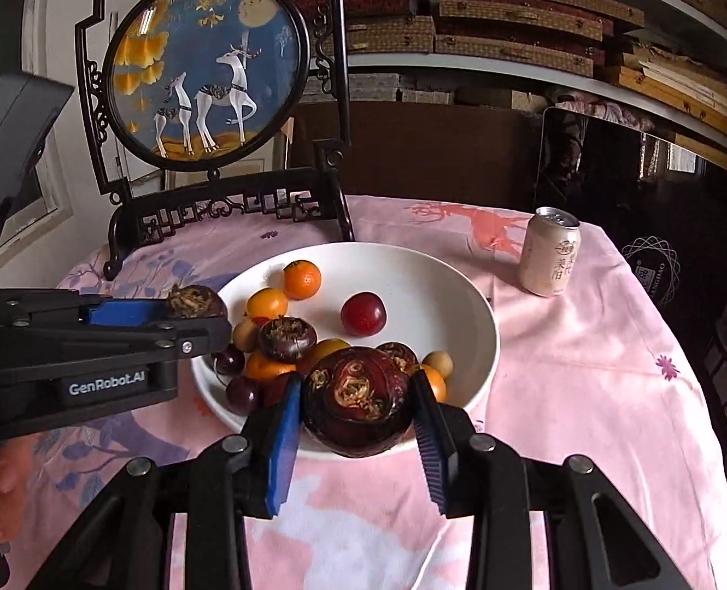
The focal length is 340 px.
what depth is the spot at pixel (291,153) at That's 1.149 m.
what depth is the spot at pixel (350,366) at That's 0.111 m.
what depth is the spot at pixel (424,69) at That's 0.999 m.
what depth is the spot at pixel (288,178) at That's 0.451 m.
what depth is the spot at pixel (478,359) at That's 0.243 m.
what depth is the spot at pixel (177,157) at That's 0.400 m.
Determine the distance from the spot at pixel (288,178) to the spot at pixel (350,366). Around 0.402 m.
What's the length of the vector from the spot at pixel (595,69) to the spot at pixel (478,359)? approx 1.125 m
